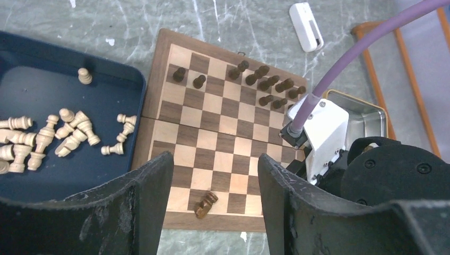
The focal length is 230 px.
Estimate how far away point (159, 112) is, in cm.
32.6
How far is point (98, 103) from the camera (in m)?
0.316
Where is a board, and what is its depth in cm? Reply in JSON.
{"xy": [208, 123], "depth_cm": 35.4}
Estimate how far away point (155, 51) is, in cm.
33.9
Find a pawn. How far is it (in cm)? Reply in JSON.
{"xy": [85, 77], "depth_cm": 30.0}
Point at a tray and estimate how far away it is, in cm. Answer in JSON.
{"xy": [41, 87], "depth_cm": 29.2}
